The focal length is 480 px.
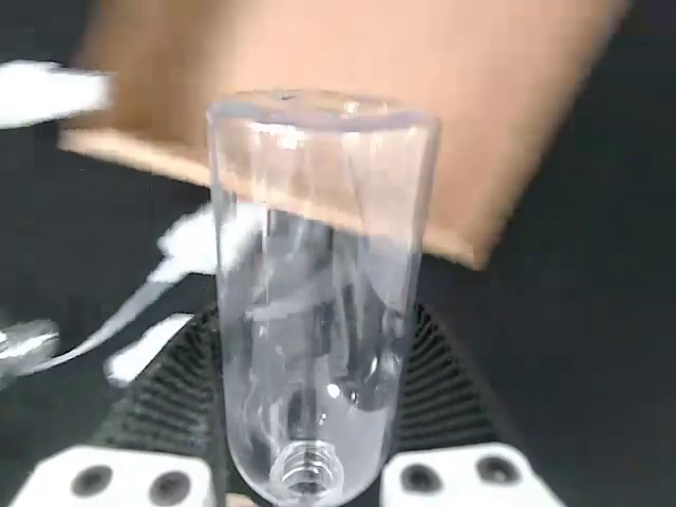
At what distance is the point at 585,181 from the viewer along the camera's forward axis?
0.24 m

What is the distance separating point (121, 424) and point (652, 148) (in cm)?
25.8

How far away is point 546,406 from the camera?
0.26 metres

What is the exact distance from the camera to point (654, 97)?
0.23m

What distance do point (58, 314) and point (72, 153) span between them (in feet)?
0.25

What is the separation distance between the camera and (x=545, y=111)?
22.5 centimetres

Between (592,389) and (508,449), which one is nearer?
(508,449)

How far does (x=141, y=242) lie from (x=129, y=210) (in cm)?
1.6

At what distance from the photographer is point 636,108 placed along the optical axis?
0.757 ft

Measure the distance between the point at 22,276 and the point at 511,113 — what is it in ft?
0.79

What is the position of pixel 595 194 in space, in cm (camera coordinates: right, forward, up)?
(12.9, 23.7, 2.6)

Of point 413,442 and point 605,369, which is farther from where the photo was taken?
point 605,369

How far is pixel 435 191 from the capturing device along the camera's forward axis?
9.01 inches

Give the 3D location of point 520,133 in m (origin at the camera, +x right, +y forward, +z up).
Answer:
(0.088, 0.225, 0.053)

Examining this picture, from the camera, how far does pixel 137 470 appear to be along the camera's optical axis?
0.254 ft

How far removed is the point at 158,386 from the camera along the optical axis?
0.10 metres
